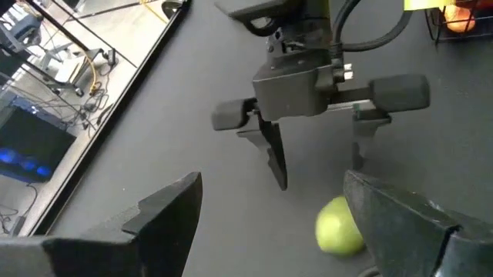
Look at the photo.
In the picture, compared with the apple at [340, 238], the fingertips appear higher.
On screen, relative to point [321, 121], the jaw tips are lower.
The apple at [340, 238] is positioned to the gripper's right.
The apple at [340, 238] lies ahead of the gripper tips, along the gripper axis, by 84 millimetres.
